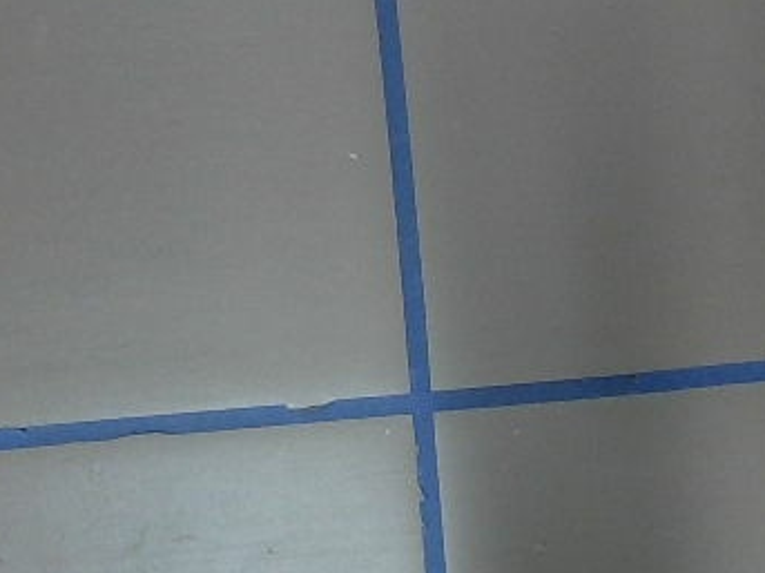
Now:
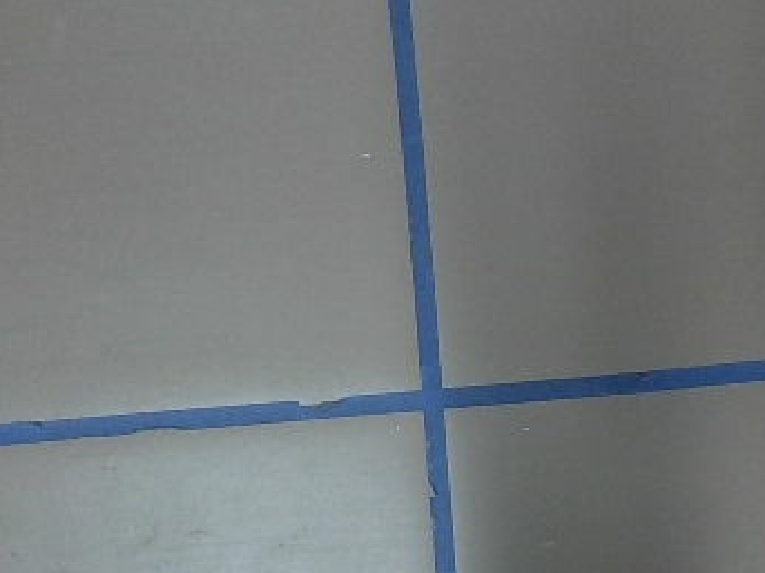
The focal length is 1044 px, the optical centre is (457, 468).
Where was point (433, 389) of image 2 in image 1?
[422, 392]
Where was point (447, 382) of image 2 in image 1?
[436, 385]
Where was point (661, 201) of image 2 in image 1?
[651, 201]
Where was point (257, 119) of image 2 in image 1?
[242, 119]
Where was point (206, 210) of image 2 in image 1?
[191, 212]
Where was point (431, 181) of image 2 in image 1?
[419, 182]
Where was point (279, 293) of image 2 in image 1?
[266, 295]
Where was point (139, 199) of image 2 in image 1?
[123, 201]
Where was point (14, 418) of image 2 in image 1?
out of view
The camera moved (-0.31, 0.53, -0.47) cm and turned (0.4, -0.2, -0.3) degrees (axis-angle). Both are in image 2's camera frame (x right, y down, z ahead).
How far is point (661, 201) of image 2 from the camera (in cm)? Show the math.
Match in image 1: (651, 201)
Lens distortion: small
Corrected for the turn = (651, 201) rotated by (-0.4, 0.2, 0.3) degrees = (656, 210)
Disparity in y = 210 - 201 = 9 px, too small to triangulate
Estimated depth ≈ 48.1 cm
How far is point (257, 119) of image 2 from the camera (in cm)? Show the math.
Match in image 1: (242, 119)
Lens distortion: small
Corrected for the turn = (242, 119) rotated by (-0.4, 0.2, 0.3) degrees = (248, 126)
Disparity in x = 248 - 257 = -9 px, too small to triangulate
Estimated depth ≈ 47.8 cm
